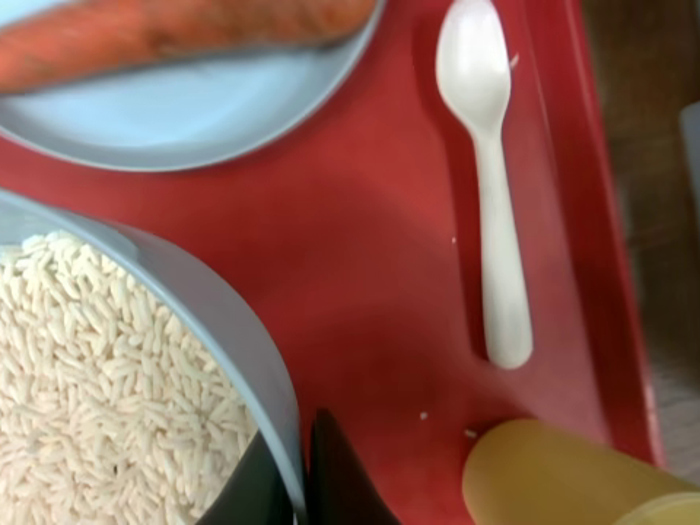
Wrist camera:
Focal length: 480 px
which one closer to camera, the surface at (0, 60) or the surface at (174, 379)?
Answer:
surface at (174, 379)
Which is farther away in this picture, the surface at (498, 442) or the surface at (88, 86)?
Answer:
surface at (498, 442)
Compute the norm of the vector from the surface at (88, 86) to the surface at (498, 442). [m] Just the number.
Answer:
0.221
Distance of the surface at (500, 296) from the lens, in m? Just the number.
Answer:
0.210
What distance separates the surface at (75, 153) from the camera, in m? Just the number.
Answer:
0.163
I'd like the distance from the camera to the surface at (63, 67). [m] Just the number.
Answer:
0.147
